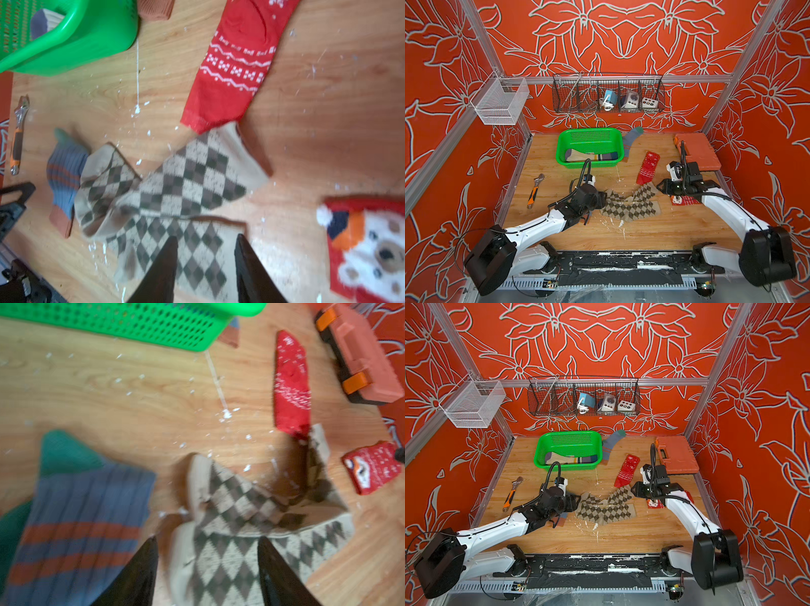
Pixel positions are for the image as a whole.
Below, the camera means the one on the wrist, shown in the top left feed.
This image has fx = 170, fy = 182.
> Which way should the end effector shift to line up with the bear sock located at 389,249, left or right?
From what I can see, right.
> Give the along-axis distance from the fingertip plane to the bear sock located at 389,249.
19 millimetres more.
